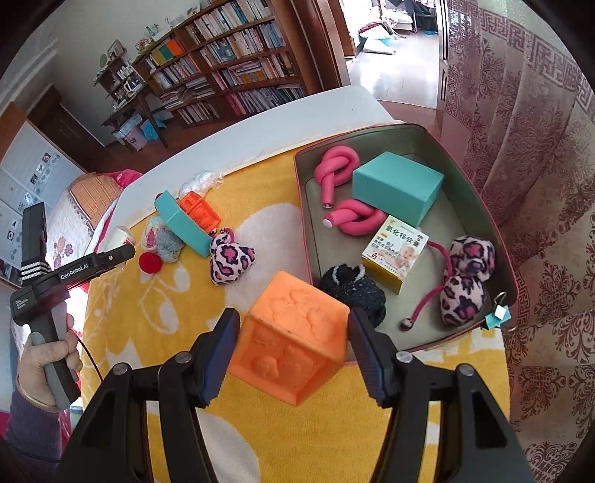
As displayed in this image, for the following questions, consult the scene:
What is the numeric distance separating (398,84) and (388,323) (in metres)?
2.120

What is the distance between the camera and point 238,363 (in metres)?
0.113

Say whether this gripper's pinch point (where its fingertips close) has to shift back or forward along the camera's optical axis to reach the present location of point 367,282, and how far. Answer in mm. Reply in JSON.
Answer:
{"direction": "forward", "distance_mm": 52}

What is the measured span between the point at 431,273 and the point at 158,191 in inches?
22.45

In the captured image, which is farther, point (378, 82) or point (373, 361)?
point (378, 82)

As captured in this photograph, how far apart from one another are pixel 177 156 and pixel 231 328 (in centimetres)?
58.4

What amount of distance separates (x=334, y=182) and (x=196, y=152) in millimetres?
391

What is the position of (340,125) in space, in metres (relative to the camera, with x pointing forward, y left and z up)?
(0.355, -0.084, 0.230)

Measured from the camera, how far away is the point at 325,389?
0.192m

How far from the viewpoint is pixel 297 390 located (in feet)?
0.354

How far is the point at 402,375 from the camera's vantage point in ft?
0.215

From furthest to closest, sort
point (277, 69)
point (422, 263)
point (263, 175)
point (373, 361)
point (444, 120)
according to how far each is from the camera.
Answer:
point (277, 69), point (444, 120), point (263, 175), point (422, 263), point (373, 361)

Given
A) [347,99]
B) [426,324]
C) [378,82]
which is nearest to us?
[426,324]

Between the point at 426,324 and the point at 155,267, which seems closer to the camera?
the point at 426,324

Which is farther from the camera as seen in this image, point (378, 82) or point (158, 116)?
point (158, 116)

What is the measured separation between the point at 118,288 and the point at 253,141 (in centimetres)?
41.3

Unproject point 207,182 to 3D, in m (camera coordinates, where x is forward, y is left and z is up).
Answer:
(0.362, 0.147, 0.122)

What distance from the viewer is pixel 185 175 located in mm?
453

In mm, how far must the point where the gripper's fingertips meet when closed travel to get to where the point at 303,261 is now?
137

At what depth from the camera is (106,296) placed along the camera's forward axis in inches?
14.92

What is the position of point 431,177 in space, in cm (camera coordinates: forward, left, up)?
(20.1, -14.7, 8.2)

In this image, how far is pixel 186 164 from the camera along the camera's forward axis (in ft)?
1.575

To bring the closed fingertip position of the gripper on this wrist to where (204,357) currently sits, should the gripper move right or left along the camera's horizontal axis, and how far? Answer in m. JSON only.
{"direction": "left", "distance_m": 0.034}

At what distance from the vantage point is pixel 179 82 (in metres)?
1.454

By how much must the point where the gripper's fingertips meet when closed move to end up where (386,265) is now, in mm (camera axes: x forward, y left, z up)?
(52, -78, 26)

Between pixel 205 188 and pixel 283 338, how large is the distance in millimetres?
334

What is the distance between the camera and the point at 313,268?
0.208 metres
